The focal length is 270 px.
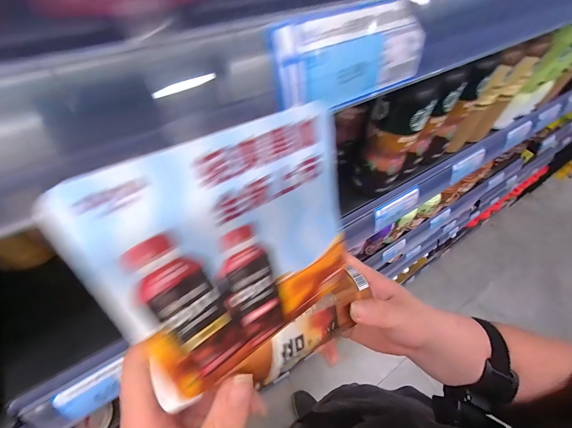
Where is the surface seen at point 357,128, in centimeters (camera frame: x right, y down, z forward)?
(8.1, -9.7, 30.6)

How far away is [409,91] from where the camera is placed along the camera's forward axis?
241mm

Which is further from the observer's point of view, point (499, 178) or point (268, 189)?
point (499, 178)

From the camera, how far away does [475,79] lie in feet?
0.932

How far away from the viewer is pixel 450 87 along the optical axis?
0.870 ft

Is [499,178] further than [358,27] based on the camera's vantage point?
Yes

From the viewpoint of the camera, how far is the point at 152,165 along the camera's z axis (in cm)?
6.5

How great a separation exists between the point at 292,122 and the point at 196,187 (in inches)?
1.41

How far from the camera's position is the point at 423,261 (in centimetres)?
140.3

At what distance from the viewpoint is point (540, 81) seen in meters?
0.391

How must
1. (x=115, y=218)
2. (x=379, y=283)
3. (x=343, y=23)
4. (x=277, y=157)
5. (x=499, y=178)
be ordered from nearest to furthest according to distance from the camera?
(x=115, y=218) < (x=277, y=157) < (x=343, y=23) < (x=379, y=283) < (x=499, y=178)

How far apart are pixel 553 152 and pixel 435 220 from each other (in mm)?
1310

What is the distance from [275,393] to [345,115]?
139.5cm

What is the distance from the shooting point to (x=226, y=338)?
0.094m

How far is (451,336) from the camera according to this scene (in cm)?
27.1

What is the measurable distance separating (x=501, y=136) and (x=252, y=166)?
20.74 inches

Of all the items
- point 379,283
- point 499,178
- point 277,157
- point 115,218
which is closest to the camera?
point 115,218

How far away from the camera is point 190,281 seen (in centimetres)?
8.2

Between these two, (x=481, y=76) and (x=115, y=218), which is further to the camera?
(x=481, y=76)

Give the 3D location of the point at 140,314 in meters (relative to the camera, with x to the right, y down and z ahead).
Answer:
(-0.042, 0.029, 0.076)

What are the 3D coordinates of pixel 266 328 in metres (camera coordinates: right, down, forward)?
(-0.008, 0.045, 0.104)

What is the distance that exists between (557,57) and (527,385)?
0.405 m

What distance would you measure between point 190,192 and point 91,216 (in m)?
0.023
